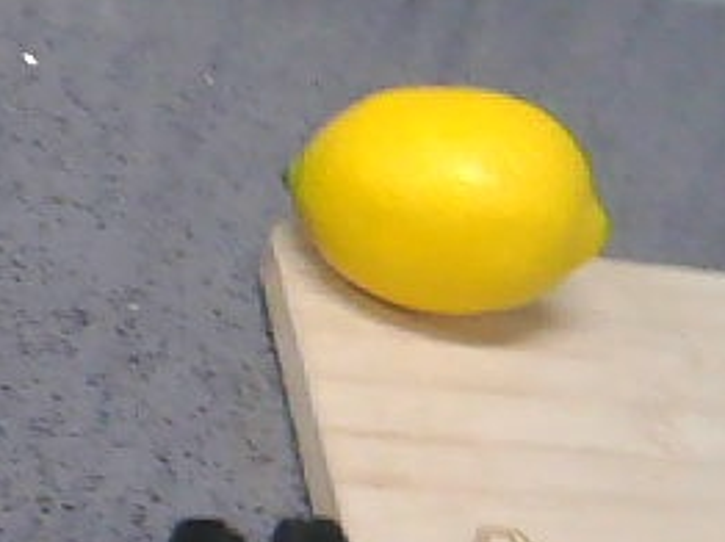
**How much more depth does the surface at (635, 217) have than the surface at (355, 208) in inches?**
7 inches

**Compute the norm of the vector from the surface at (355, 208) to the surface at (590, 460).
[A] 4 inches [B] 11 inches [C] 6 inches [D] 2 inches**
A

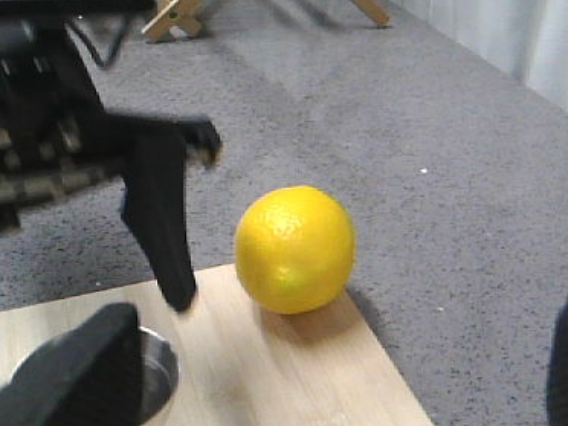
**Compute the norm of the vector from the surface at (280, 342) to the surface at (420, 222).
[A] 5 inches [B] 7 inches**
B

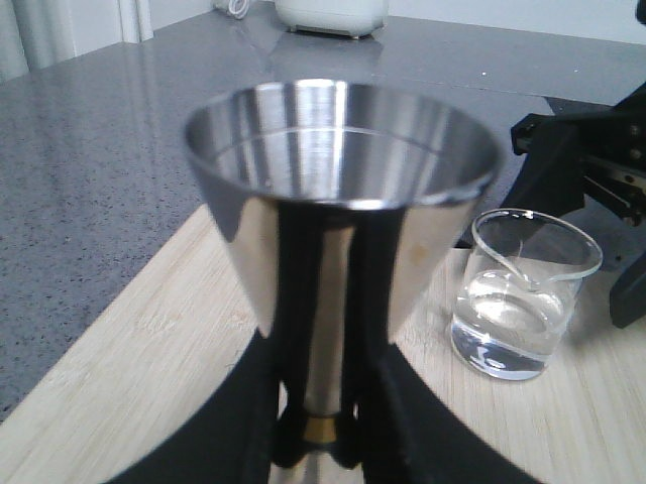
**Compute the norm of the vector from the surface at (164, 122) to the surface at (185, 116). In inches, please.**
1 inch

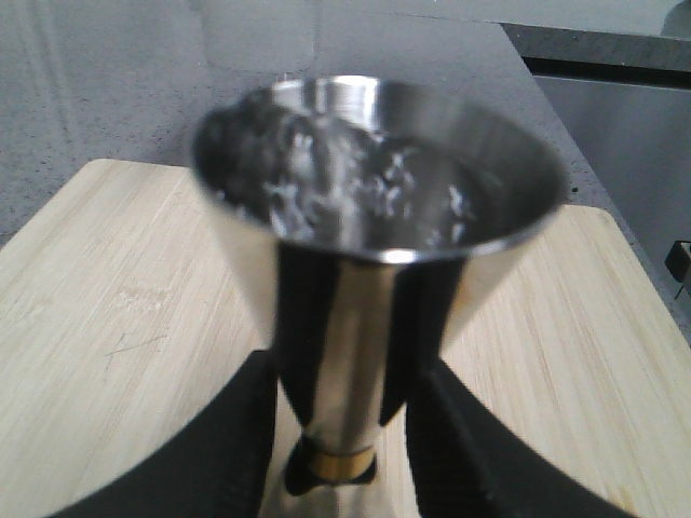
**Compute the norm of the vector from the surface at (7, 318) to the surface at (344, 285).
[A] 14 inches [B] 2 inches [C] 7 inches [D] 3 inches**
C

